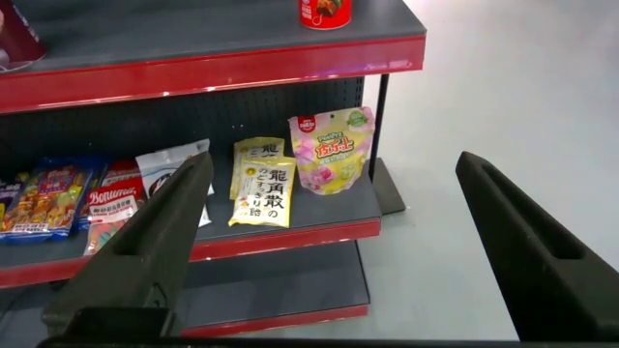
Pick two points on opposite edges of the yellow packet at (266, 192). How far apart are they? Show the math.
Actual size ≈ 11.9 cm
Opposite edges: (239, 189), (290, 195)
Size in pixels = sqrt((290 - 239)^2 + (195 - 189)^2) = 51 px
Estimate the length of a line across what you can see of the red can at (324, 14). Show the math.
Actual size ≈ 6.3 cm
Opposite edges: (300, 14), (351, 14)
Size in pixels = 351 - 300 = 51 px
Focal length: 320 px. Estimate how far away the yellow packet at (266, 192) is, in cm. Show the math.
Distance = focal length * actual size / size in pixels = 320 * 11.9 / 51 = 74.7 cm
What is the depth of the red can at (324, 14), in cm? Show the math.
Distance = focal length * actual size / size in pixels = 320 * 6.3 / 51 = 39.5 cm
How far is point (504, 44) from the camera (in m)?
2.033
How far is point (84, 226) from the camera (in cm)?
71.4
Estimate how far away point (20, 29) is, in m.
0.345
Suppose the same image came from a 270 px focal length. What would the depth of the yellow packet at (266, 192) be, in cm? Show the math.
Distance = focal length * actual size / size in pixels = 270 * 11.9 / 51 = 63.0 cm
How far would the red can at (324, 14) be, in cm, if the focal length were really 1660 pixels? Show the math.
Distance = focal length * actual size / size in pixels = 1660 * 6.3 / 51 = 205.1 cm
